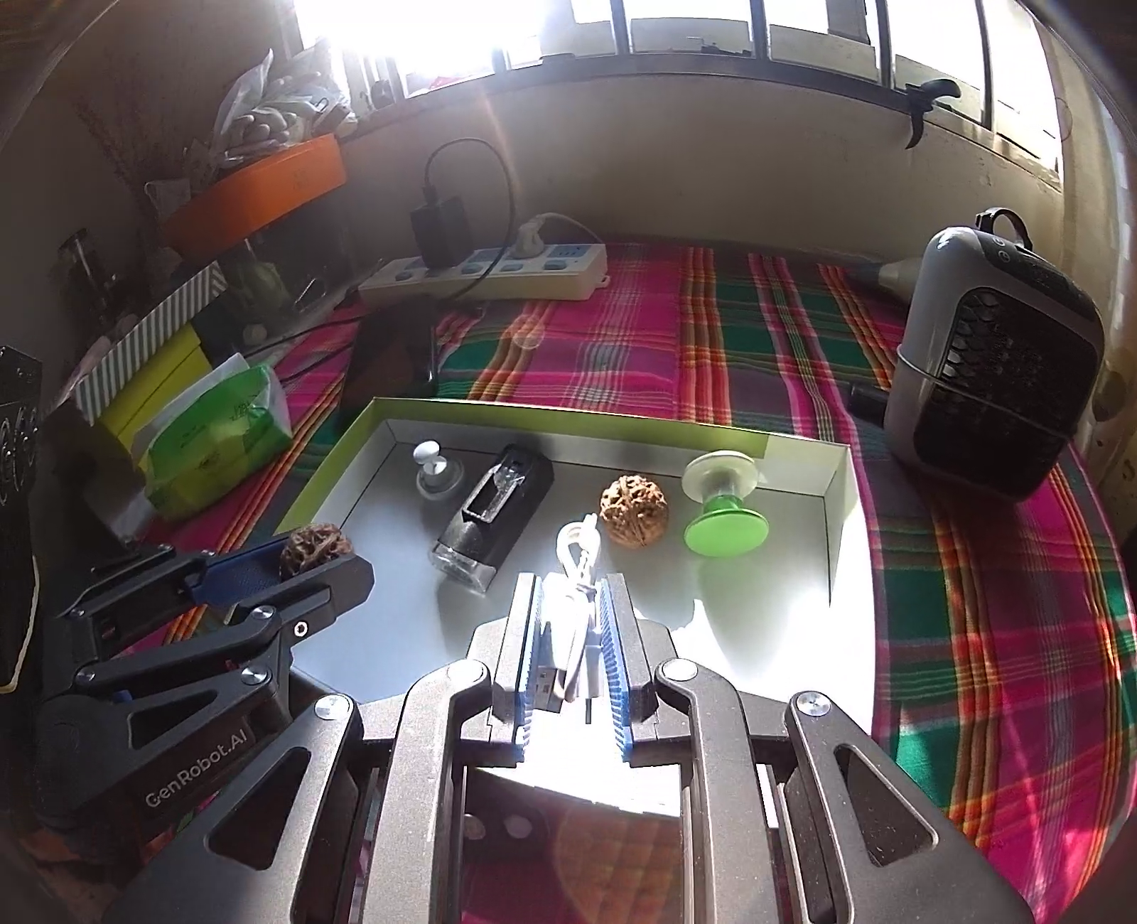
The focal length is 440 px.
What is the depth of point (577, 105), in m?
0.328
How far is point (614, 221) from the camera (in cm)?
42.0
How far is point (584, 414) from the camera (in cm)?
18.7
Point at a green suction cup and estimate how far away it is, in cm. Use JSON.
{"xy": [728, 531], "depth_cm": 15.2}
